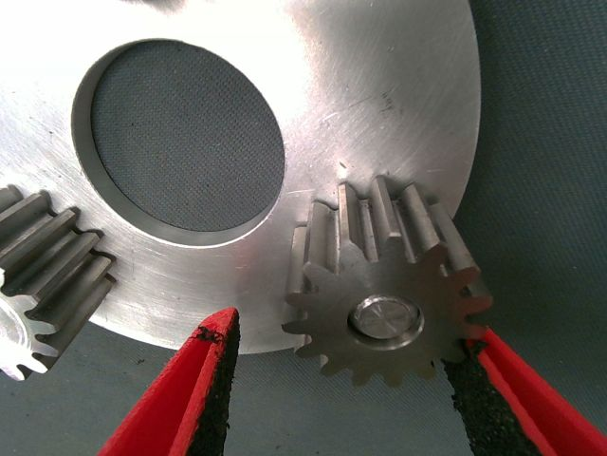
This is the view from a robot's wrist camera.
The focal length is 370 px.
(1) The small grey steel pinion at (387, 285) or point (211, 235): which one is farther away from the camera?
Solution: The more distant is point (211, 235).
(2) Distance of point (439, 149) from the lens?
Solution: I'd say 8.5 centimetres.
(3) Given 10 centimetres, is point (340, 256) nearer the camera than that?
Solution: Yes
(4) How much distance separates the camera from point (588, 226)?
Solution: Its depth is about 10.0 centimetres.
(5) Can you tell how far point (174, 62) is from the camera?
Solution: It's roughly 8.5 centimetres from the lens.
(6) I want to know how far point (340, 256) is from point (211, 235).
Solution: Just about 4.9 centimetres.
